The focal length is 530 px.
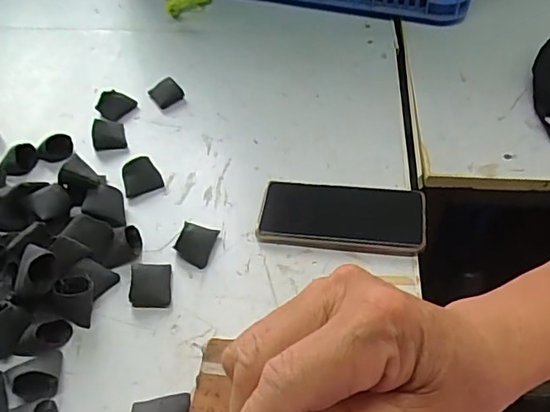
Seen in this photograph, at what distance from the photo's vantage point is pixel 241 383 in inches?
6.67

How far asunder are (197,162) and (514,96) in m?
0.394

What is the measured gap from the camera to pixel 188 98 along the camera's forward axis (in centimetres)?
68.3

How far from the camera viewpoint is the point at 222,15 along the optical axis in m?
0.836

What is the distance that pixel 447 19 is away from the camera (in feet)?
2.510

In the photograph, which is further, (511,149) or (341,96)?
(341,96)

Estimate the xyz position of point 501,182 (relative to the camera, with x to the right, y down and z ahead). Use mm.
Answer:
(245, -26, 561)

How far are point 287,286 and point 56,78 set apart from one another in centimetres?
46.5

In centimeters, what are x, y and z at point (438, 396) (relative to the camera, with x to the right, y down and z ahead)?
(5.2, 6.1, 16.6)

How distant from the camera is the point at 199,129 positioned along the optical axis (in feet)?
2.119

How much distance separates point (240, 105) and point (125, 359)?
34.9 centimetres

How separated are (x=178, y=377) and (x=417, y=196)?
288mm

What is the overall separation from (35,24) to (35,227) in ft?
1.538

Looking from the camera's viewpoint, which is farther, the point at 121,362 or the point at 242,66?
the point at 242,66

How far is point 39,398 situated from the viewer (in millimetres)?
412

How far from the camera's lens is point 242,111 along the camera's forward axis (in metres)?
0.661

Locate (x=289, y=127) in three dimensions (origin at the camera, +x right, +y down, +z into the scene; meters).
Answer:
(0.017, -0.094, 0.639)

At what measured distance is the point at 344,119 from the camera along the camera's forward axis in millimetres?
644

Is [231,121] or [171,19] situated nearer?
[231,121]

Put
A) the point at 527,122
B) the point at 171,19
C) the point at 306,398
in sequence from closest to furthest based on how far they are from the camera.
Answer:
the point at 306,398
the point at 527,122
the point at 171,19

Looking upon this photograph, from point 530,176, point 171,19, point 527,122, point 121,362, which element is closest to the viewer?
point 121,362

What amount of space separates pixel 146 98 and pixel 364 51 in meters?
0.305

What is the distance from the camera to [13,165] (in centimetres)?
59.6
